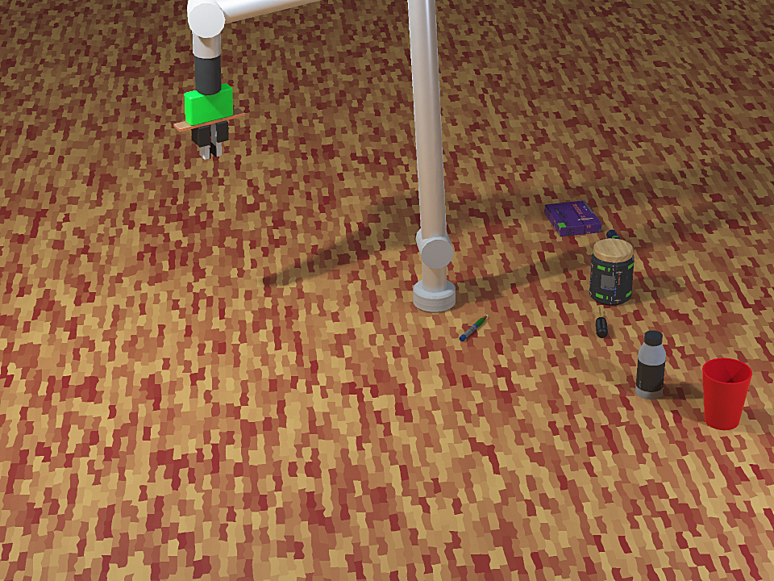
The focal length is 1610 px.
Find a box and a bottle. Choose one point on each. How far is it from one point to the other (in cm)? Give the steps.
Box: pixel (572, 218), depth: about 326.3 cm
Bottle: pixel (651, 366), depth: about 268.3 cm
Difference across the image: about 28.1 cm
Depth difference = 326.3 - 268.3 = 58.0 cm
Distance = sqrt(difference across the image^2 + depth difference^2) = sqrt(28.1^2 + 58.0^2) = 64.4 cm
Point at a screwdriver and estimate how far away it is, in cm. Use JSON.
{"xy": [601, 326], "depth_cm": 288.9}
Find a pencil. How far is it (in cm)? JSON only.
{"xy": [472, 328], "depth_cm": 290.8}
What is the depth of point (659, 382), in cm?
270.3
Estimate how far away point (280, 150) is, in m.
3.620
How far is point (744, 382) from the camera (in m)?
2.580
